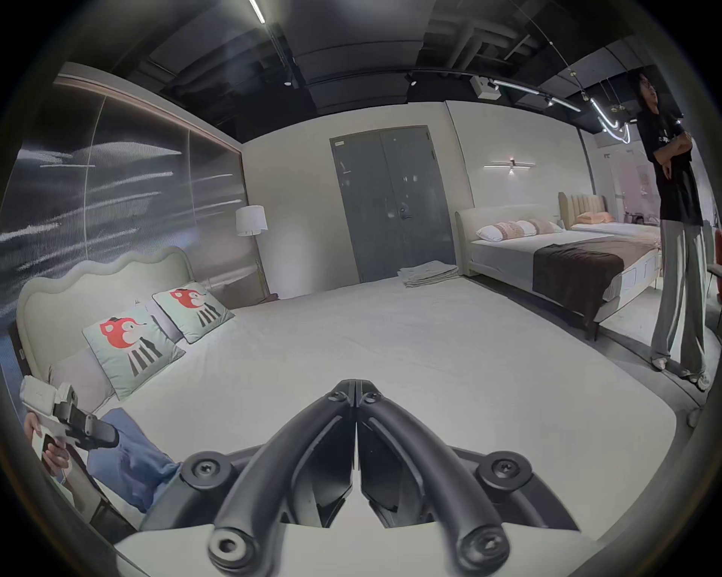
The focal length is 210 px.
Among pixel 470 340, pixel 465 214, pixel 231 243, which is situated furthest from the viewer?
pixel 465 214

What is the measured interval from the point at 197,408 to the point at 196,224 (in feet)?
6.54

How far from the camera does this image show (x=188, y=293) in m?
1.05

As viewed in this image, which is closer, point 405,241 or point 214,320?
point 214,320

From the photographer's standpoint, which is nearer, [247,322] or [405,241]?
[247,322]

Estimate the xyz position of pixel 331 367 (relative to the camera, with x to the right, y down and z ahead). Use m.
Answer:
(-0.075, 0.201, 0.526)

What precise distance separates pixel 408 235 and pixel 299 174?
1.77m

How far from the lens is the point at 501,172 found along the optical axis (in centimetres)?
254.8

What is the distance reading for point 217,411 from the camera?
383 millimetres

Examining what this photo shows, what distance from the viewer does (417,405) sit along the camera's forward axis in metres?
0.34

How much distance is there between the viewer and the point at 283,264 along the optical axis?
2953mm

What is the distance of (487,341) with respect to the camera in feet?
1.55

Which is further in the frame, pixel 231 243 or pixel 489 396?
pixel 231 243

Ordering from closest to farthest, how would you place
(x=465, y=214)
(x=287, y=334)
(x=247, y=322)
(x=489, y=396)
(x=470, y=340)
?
(x=489, y=396)
(x=470, y=340)
(x=287, y=334)
(x=247, y=322)
(x=465, y=214)

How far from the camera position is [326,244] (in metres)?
2.90

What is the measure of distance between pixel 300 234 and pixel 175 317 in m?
2.19

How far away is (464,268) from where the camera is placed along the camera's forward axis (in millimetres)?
2872

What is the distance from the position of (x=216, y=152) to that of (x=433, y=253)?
330.0 cm

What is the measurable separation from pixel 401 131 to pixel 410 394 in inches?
130.31

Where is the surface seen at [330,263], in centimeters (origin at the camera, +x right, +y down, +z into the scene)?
(-43.1, -36.3, 296.4)

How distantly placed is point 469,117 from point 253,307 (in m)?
3.88

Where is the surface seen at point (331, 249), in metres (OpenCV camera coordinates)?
(-0.411, -0.563, 2.918)

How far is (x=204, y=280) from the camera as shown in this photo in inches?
66.75
